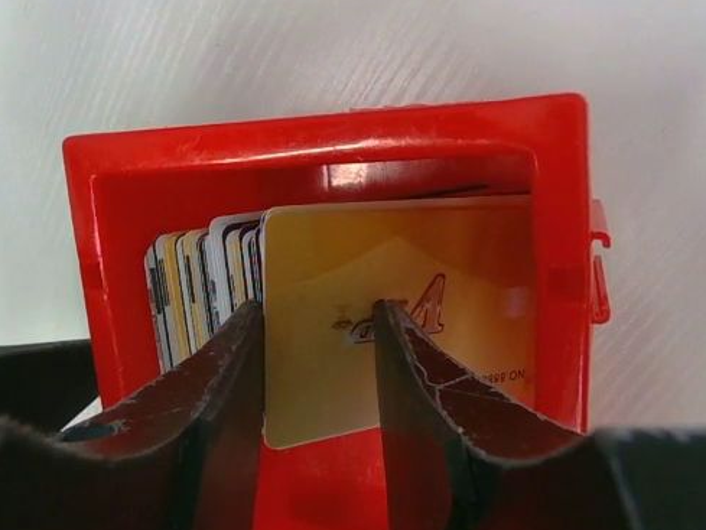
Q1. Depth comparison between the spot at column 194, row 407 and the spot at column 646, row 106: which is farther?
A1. the spot at column 646, row 106

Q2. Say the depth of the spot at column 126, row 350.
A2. 157 millimetres

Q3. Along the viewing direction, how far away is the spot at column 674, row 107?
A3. 172 millimetres

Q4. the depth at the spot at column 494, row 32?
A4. 182 millimetres

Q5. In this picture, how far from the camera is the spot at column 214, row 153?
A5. 137 millimetres

